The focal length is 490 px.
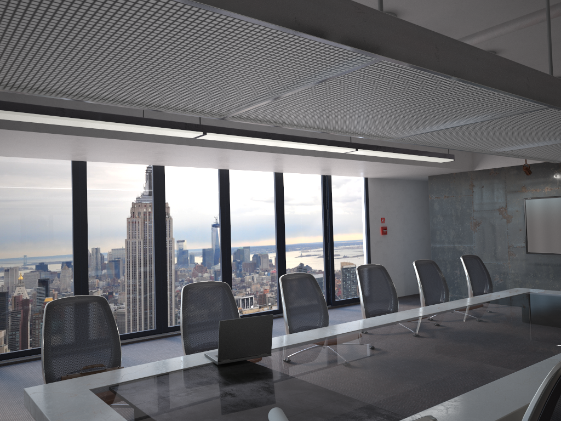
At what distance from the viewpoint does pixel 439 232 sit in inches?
383

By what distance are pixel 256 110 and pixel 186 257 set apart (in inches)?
194

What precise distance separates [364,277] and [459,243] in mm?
5090

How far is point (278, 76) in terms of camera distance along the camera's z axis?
7.69 ft

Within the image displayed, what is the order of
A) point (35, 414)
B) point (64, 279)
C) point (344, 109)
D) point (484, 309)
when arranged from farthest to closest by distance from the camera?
point (64, 279) > point (484, 309) > point (344, 109) > point (35, 414)

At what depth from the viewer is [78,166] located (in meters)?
6.63

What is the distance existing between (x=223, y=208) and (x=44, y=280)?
288 cm

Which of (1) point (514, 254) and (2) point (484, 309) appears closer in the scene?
(2) point (484, 309)

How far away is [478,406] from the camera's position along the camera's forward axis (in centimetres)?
220

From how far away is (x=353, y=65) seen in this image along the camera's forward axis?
7.18ft

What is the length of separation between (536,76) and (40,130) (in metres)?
4.14

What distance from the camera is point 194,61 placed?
6.88 feet

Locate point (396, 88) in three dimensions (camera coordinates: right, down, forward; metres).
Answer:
(0.63, -0.66, 2.62)

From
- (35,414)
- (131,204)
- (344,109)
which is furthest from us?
(131,204)

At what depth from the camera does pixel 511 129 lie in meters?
3.88

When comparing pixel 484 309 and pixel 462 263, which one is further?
pixel 462 263

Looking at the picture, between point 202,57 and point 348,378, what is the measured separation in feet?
5.98

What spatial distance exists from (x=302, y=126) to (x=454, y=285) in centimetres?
706

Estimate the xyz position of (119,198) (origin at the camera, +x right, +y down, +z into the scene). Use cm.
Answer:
(-231, -18, 697)

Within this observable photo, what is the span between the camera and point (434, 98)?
9.34ft

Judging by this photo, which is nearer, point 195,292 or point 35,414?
point 35,414

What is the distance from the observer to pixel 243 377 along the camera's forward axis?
2.74m

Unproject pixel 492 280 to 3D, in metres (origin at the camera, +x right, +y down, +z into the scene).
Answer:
(3.87, 1.28, 8.85)
